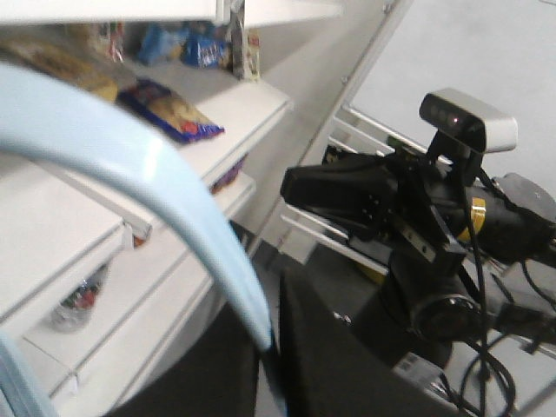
Does pixel 309,81 fall at a range of less than 35 inches from the camera? Yes or no?
Answer:
no
Determine whether pixel 46,203 is located at a distance greater than 8.3 inches from the camera. Yes or no?
Answer:
yes
distance from camera to pixel 286,191 (inches)?
Answer:
~12.6 inches
Is the camera more than 10 inches away from pixel 171,118? Yes or no?
Answer:
yes
At what distance from the camera does pixel 393,69 appear (inches)?
Answer:
~46.2 inches
How far apart are pixel 46,203 and pixel 393,69 in real space, point to point (inches)?
Answer:
~37.8 inches
